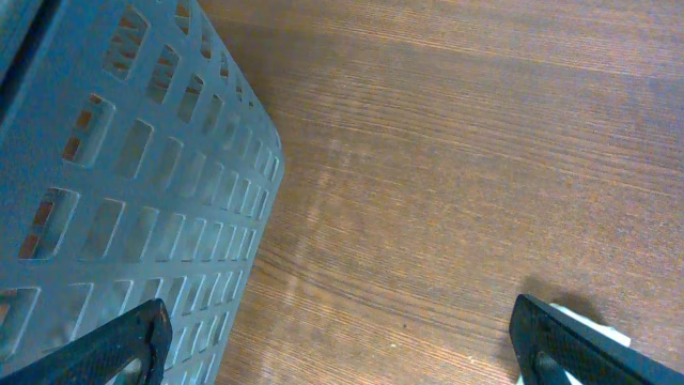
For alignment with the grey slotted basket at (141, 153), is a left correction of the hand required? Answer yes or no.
yes
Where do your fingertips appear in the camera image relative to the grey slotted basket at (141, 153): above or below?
below
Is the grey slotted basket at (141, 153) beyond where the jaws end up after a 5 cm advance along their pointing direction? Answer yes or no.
yes
